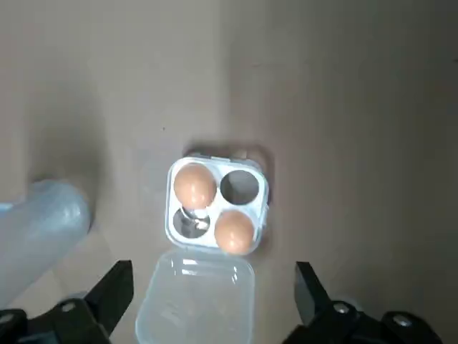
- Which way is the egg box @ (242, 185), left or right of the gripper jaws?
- Right, judging by the image.
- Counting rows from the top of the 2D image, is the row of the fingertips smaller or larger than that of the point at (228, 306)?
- The row number is smaller for the fingertips.
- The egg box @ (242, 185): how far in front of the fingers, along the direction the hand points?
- The egg box @ (242, 185): 155 mm.
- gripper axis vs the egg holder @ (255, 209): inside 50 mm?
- yes
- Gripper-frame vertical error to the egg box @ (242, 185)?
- Roughly 20 mm up.
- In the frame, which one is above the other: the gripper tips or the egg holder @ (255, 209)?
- The egg holder @ (255, 209) appears above the gripper tips in the frame.
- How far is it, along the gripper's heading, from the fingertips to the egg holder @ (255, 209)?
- The egg holder @ (255, 209) is 141 mm ahead.
